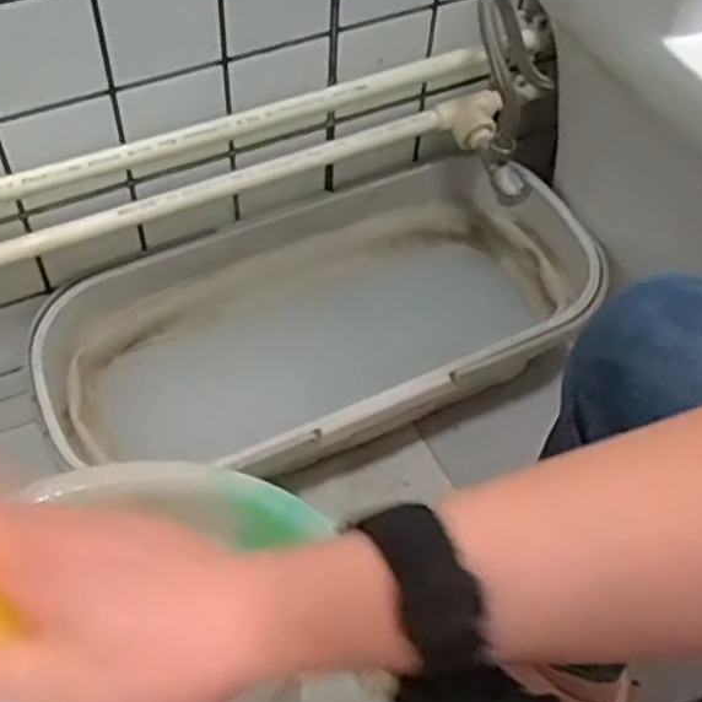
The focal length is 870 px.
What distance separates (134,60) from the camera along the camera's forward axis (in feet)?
2.193

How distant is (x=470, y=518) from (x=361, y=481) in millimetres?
571

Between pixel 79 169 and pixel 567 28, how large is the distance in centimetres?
43.1

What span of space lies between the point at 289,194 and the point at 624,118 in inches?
12.97

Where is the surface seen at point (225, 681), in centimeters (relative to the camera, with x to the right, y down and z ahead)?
(-3.9, 10.1, 26.8)

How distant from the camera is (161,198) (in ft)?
2.467

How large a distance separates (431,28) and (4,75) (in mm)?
376

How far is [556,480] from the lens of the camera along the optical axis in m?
0.300

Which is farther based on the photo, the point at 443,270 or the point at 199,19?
the point at 443,270

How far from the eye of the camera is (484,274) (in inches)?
37.99

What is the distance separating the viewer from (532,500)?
29.7cm

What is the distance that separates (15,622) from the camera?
0.267 m

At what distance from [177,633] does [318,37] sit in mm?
588

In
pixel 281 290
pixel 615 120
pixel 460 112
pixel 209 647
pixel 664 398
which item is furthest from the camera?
pixel 281 290

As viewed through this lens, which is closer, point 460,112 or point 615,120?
point 615,120

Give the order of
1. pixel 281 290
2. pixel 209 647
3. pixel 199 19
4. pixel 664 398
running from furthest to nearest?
pixel 281 290, pixel 199 19, pixel 664 398, pixel 209 647

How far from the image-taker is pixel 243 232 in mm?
855

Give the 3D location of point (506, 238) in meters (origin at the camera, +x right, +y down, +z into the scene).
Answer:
(0.167, -0.122, 0.941)

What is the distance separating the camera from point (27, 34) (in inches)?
23.99

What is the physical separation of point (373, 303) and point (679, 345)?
564 mm

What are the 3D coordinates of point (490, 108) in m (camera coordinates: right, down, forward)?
(0.133, -0.232, 0.829)

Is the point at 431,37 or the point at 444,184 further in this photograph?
the point at 444,184

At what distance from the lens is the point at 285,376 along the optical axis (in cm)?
94.0
